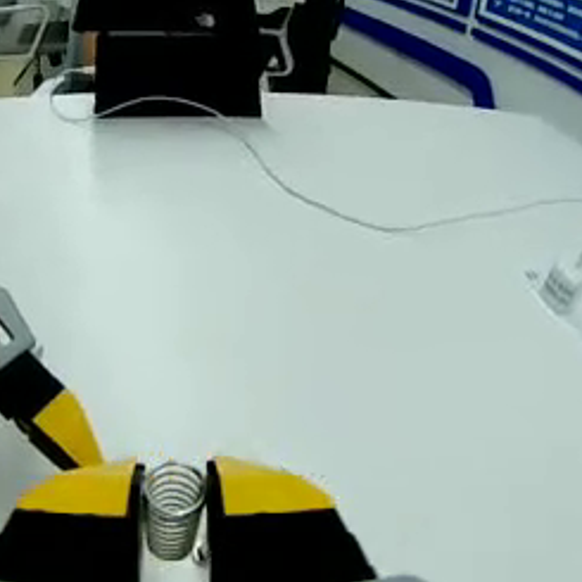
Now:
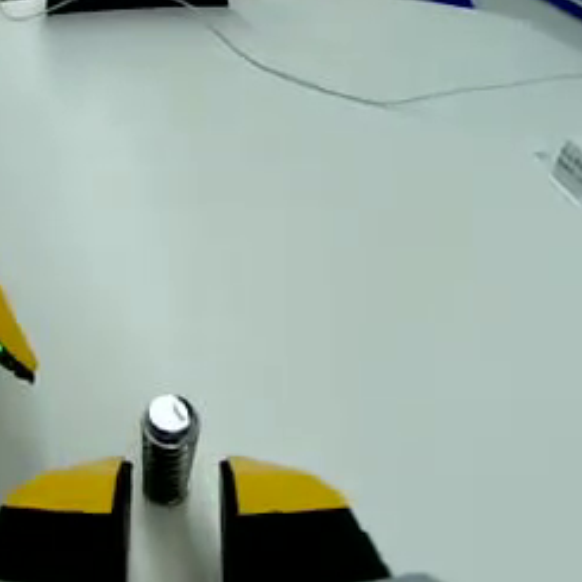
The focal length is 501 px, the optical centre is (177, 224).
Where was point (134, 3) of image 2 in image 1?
[173, 112]
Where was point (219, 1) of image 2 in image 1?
[252, 112]
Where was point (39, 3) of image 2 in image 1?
[88, 104]
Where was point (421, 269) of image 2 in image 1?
[408, 391]
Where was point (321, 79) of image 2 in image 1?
[341, 204]
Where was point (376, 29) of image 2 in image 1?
[394, 143]
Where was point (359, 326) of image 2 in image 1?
[353, 439]
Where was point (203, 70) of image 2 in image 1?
[237, 192]
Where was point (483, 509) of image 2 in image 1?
[436, 580]
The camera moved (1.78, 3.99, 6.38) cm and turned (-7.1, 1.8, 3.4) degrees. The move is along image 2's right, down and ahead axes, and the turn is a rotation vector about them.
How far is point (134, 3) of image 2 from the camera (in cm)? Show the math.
Match in image 1: (173, 112)
Lens distortion: too large to triangulate
Depth by eye ≈ 57.0 cm
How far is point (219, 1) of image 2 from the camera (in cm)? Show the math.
Match in image 1: (252, 112)
Lens distortion: too large to triangulate
Depth by eye ≈ 59.0 cm
